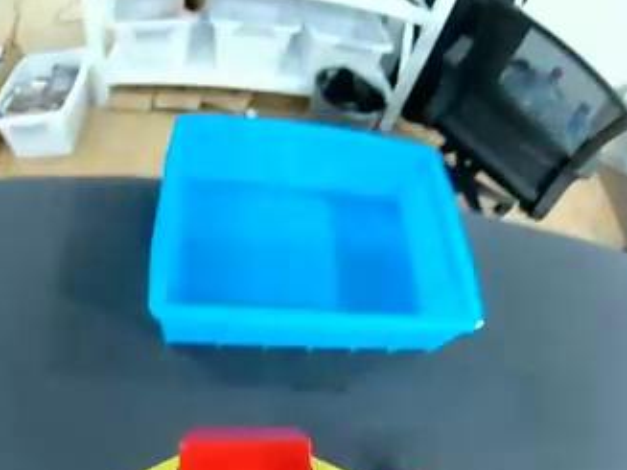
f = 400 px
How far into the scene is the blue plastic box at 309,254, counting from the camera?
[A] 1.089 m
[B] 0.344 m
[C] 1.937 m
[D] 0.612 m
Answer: B
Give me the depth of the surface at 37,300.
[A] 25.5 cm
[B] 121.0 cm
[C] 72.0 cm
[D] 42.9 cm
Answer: A
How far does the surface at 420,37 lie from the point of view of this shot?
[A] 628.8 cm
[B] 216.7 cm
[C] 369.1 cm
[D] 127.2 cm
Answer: D
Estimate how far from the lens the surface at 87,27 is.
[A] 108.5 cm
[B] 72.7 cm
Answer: A
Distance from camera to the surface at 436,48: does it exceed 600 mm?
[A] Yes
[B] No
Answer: A
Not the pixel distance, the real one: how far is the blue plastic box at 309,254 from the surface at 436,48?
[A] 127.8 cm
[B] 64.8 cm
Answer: A
